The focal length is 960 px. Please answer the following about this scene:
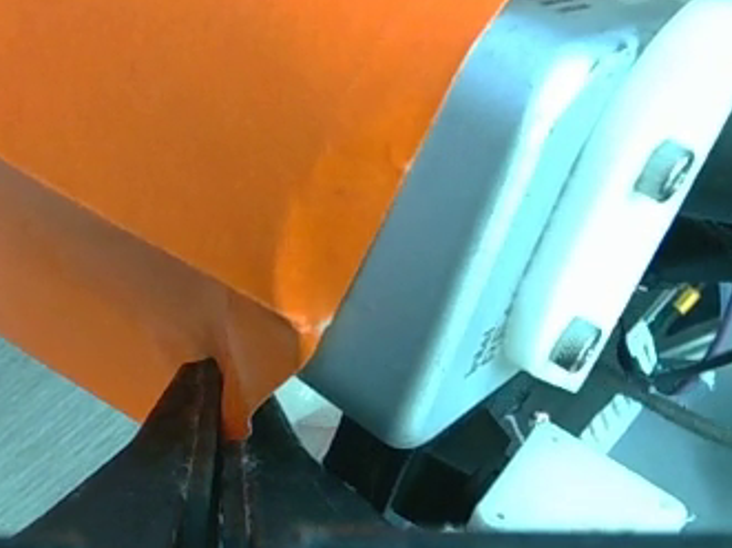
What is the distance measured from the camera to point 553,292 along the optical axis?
103mm

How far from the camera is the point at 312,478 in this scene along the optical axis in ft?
0.321

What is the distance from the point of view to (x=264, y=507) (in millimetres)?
89

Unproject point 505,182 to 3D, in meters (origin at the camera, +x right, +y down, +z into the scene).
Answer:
(0.012, -0.008, 0.091)

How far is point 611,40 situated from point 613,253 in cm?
2.5

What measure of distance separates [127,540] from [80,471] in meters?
0.274

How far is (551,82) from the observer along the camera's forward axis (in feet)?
0.290

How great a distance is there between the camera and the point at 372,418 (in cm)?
10.2

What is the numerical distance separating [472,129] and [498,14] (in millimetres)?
11

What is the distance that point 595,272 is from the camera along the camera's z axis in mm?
106

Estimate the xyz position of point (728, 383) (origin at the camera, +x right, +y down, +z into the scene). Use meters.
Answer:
(0.215, 0.066, 0.609)

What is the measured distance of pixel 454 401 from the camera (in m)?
0.103

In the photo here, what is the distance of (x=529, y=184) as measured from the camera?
3.68 inches

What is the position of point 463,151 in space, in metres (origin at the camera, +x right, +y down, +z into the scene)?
(0.009, -0.011, 0.091)

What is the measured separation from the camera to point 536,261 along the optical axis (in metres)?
0.103
